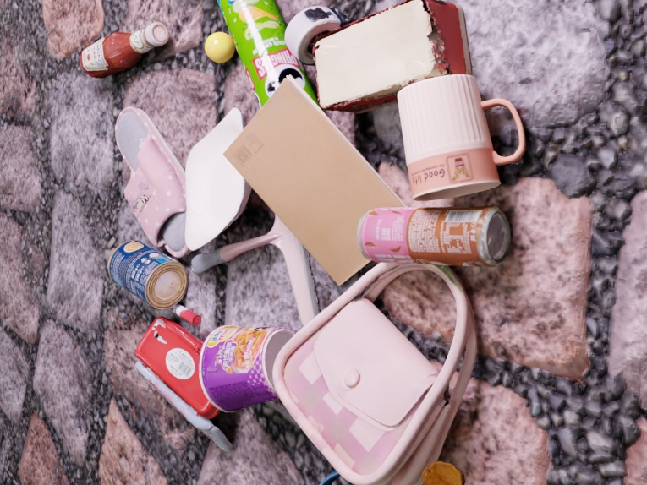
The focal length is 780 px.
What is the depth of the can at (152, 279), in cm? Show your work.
Edge pixels: (111, 253), (184, 295)
Actual size ≈ 12.6 cm
Size in pixels = √((184 − 111)² + (295 − 253)²) = 84 px
Depth = focal length × actual size / size in pixels = 780 × 12.6 / 84 = 117.0 cm
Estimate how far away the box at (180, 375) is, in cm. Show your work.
Edge pixels: (135, 351), (232, 449)
Actual size ≈ 20.0 cm
Size in pixels = √((232 − 135)² + (449 − 351)²) = 138 px
Depth = focal length × actual size / size in pixels = 780 × 20.0 / 138 = 113.0 cm
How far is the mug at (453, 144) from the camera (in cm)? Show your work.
Edge pixels: (402, 138), (525, 138)
Actual size ≈ 11.8 cm
Size in pixels = 525 − 402 = 123 px
Depth = focal length × actual size / size in pixels = 780 × 11.8 / 123 = 74.8 cm
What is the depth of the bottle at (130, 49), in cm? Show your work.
Edge pixels: (82, 68), (167, 28)
Actual size ≈ 14.6 cm
Size in pixels = √((167 − 82)² + (68 − 28)²) = 94 px
Depth = focal length × actual size / size in pixels = 780 × 14.6 / 94 = 121.1 cm
